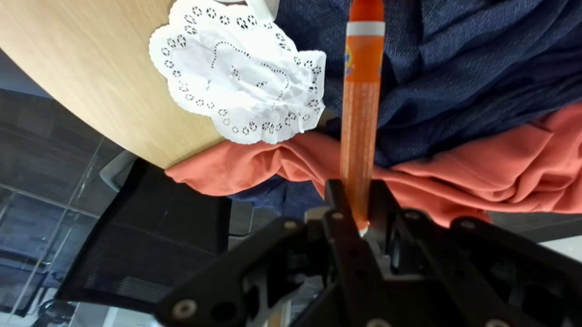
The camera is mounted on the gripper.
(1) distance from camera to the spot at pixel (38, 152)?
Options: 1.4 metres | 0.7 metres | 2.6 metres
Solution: 2.6 metres
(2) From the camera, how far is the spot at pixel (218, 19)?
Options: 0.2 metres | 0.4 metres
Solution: 0.4 metres
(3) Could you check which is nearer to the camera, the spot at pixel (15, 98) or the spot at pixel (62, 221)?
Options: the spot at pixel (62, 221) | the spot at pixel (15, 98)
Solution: the spot at pixel (15, 98)
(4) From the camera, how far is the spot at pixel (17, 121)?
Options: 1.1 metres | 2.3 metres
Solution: 2.3 metres
